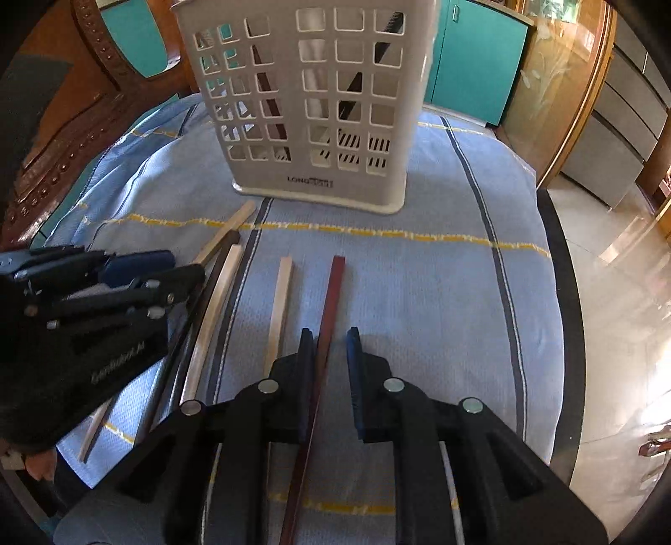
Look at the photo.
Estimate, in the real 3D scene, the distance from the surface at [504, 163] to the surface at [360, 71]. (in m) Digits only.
0.199
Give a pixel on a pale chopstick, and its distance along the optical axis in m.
[279, 302], 0.139 meters
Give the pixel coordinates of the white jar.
no white jar in view
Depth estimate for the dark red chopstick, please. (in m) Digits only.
0.142
